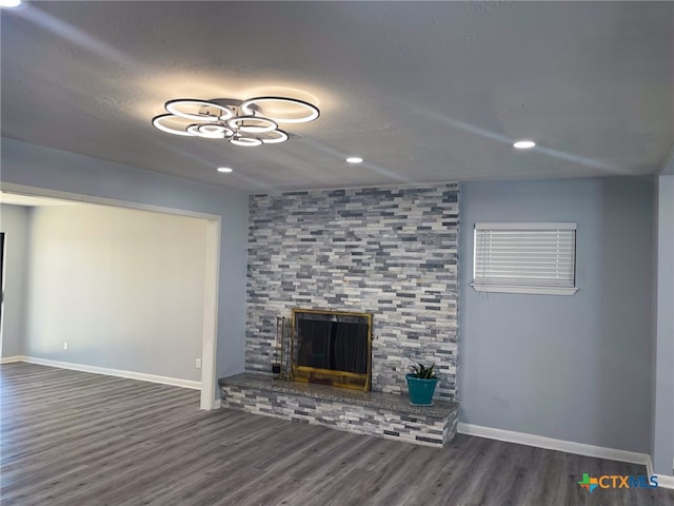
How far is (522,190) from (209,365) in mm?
3748

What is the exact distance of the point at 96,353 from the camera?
7.45 m

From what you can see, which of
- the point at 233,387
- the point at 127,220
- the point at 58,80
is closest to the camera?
the point at 58,80

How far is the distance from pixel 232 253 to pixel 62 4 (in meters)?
4.35

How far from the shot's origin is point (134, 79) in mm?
2434

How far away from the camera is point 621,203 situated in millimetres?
4543

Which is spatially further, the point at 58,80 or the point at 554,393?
the point at 554,393

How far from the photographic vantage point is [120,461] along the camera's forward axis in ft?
13.4

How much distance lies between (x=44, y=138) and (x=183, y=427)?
9.55 ft

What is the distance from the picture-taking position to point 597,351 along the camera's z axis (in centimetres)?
456

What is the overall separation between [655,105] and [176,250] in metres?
5.69

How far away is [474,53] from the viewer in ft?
6.64

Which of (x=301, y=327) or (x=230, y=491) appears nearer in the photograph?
(x=230, y=491)

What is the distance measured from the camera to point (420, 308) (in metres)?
5.21

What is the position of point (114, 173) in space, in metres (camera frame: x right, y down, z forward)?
(-1.96, -0.70, 4.53)

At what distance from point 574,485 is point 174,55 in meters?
3.94

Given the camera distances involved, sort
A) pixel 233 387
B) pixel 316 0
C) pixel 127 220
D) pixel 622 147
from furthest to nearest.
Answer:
pixel 127 220
pixel 233 387
pixel 622 147
pixel 316 0

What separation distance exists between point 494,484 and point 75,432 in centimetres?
370

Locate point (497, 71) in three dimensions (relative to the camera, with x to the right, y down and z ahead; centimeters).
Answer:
(68, -77, 220)

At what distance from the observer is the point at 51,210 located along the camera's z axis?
26.3 ft

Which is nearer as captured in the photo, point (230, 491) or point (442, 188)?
point (230, 491)

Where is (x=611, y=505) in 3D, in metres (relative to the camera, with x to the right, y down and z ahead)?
(1.90, 1.74, 3.56)

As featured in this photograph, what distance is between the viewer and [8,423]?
16.3 ft
